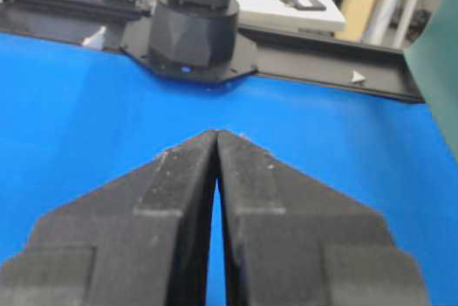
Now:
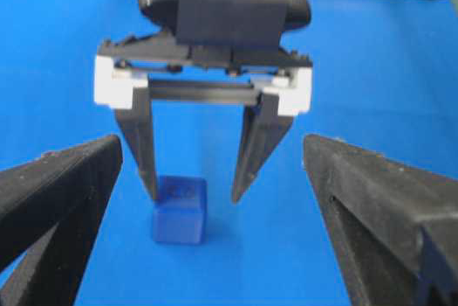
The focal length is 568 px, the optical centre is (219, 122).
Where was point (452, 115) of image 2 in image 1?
[428, 213]
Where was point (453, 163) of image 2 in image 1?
[429, 258]
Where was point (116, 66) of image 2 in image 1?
moved
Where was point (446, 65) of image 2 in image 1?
[423, 165]
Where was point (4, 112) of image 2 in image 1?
[2, 183]
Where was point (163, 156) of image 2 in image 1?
hidden
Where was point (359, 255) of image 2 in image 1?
on the gripper
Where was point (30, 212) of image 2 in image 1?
on the gripper
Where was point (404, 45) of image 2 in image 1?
[384, 145]
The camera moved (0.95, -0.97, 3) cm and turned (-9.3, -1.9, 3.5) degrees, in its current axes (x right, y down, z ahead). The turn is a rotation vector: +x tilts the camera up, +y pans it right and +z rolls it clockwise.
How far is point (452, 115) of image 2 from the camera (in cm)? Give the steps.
Match in image 1: (428, 213)
Lens distortion: small
Without the rotation = (428, 213) rotated by (9.3, 1.9, -3.5) degrees = (450, 107)
Shift in y = 107 − 115 = -8 px, too small to triangulate
Depth ≈ 60.6 cm
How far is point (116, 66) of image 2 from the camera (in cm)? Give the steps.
Match in image 1: it moved, so can't triangulate
Depth ≈ 33.3 cm
